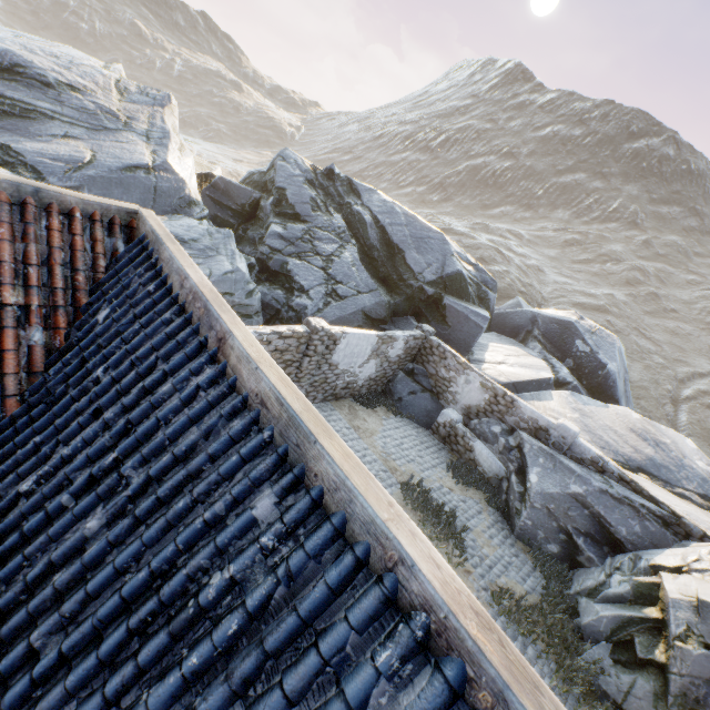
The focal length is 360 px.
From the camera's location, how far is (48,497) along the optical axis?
2.57 meters

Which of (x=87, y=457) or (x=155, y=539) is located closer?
(x=155, y=539)

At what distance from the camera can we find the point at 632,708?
7336mm

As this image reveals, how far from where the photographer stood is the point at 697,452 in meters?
16.0

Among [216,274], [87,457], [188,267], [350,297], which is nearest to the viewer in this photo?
[87,457]

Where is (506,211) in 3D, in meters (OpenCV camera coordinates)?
(30.10, -28.56, 70.56)

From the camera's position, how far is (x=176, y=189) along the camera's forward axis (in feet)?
49.4

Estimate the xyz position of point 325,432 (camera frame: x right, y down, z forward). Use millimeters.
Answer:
(-170, 447, 2057)

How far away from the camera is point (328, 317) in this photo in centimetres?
1426

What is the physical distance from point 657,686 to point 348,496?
10.4 metres

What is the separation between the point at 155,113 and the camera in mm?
16672

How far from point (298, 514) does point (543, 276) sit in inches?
1995

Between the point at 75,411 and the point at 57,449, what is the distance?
318 mm

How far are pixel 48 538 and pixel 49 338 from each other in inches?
82.0

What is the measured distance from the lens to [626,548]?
10367 mm

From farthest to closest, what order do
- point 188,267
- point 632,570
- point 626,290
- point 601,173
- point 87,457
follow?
point 601,173 > point 626,290 > point 632,570 > point 188,267 > point 87,457

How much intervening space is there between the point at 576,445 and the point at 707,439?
85.3 ft

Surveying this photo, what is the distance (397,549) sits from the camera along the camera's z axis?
5.18 ft

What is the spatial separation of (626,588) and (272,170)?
72.4 feet

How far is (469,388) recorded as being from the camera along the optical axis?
14.0m

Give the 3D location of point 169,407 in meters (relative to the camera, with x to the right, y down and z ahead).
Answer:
(-1.36, 0.39, 2.59)

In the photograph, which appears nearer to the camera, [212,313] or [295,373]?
[212,313]

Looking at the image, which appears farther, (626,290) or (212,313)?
(626,290)
